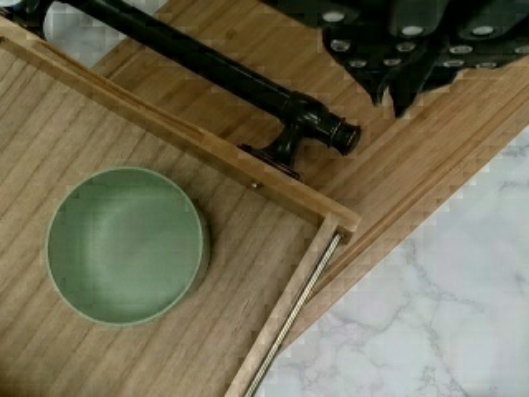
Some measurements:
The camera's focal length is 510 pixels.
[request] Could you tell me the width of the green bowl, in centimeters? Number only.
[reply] 11.5
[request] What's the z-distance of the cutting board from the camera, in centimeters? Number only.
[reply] 43.0
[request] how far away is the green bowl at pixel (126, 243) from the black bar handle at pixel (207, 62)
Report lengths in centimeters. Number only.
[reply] 16.1
